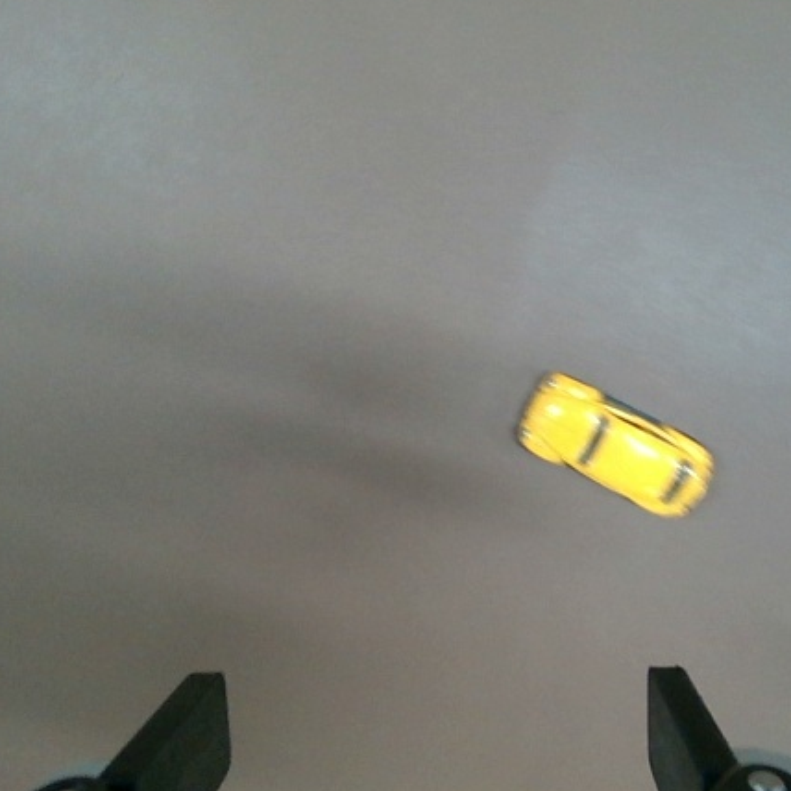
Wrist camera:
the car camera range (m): 0.38
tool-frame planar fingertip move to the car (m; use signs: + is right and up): (+0.06, +0.03)
